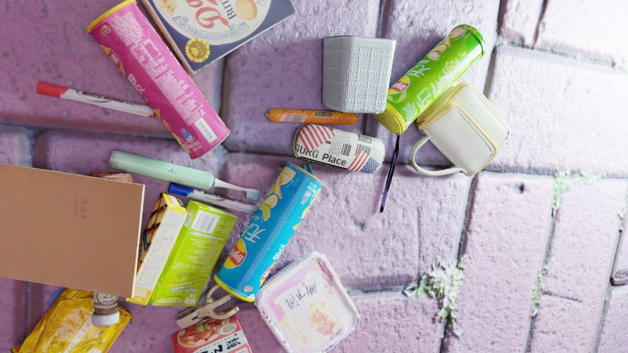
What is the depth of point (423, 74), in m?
0.728
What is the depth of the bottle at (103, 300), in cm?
60.9
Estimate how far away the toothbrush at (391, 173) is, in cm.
80.5
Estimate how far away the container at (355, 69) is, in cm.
70.3
